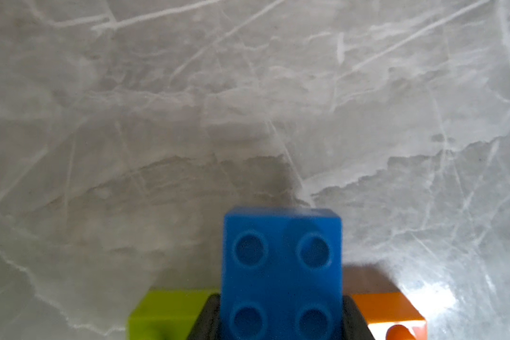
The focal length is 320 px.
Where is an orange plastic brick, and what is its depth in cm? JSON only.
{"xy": [395, 321], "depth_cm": 10.6}
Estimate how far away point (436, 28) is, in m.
0.124
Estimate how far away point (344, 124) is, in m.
0.123
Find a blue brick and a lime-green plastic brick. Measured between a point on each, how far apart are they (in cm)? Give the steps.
Blue brick: pixel (281, 301), depth ≈ 8.1 cm
Lime-green plastic brick: pixel (164, 317), depth ≈ 10.3 cm
Offset in the image plane ≈ 4.1 cm
Depth offset = 10.3 − 8.1 = 2.2 cm
Distance = √(offset in the image plane² + depth offset²) = √(4.1² + 2.2²) = 4.7 cm
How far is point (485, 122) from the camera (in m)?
0.125
